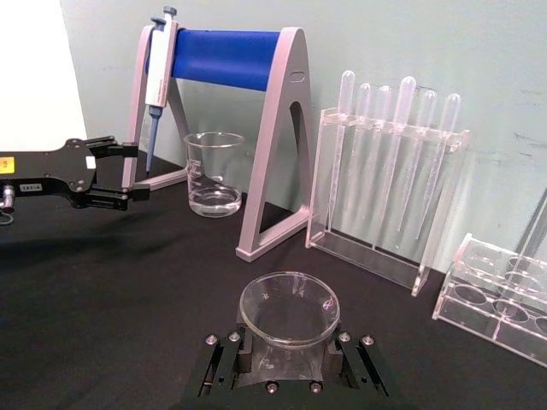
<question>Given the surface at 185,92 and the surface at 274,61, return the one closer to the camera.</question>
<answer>The surface at 274,61</answer>
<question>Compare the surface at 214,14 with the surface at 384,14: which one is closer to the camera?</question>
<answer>The surface at 384,14</answer>
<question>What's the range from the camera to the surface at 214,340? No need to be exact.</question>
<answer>0.14 metres</answer>
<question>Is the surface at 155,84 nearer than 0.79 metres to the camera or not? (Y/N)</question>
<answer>Y</answer>
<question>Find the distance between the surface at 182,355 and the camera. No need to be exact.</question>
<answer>0.30 metres</answer>
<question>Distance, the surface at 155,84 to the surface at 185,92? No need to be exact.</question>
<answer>0.18 metres</answer>
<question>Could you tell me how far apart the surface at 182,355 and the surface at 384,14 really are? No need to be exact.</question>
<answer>0.42 metres</answer>
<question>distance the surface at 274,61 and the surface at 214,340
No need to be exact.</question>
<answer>0.32 metres</answer>
